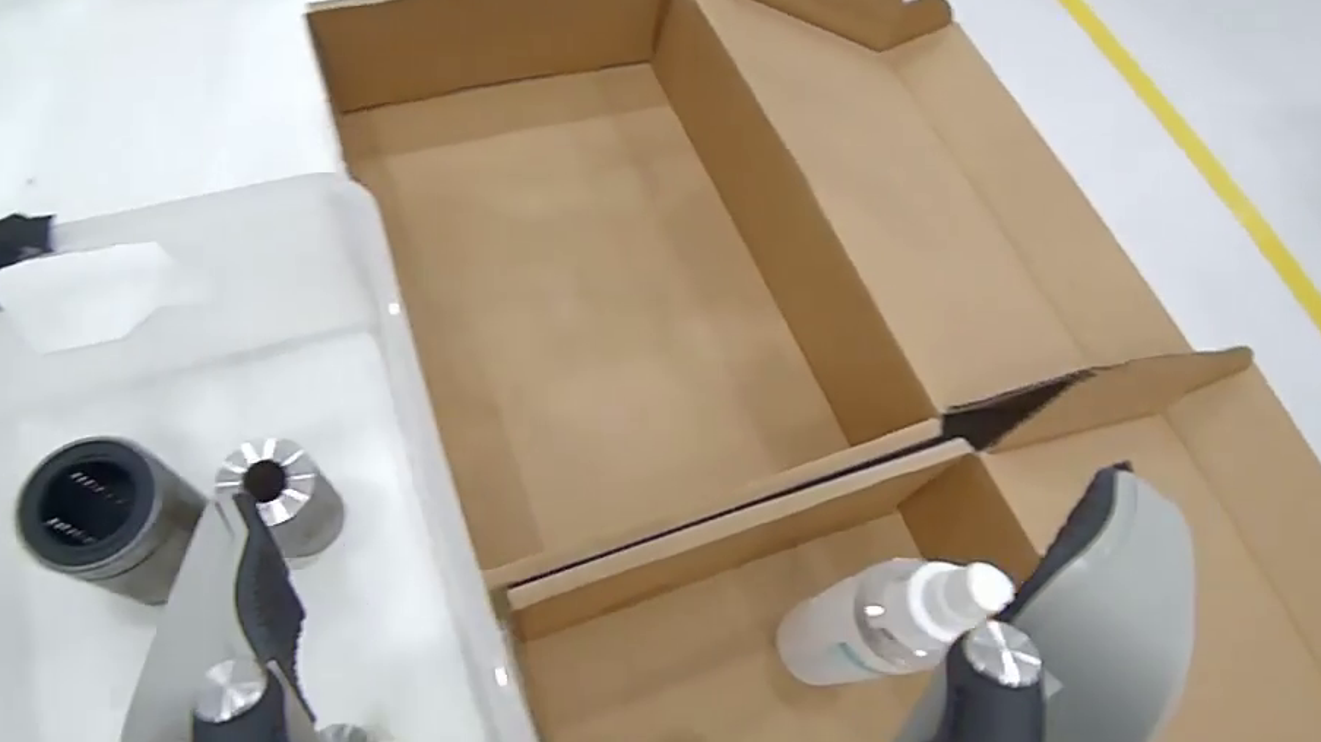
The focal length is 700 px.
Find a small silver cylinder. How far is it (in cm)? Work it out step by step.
Location: (278, 473)
Edges: (236, 448), (333, 539)
Size in the image = sqrt((333 - 236)**2 + (539 - 448)**2) = 133 px
True size ~ 5.6 cm
Depth = focal length * true size / size in the image = 700 * 5.6 / 133 = 29.5 cm
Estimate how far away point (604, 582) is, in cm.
27.4
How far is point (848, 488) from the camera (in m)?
0.293
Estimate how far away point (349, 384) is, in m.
0.350
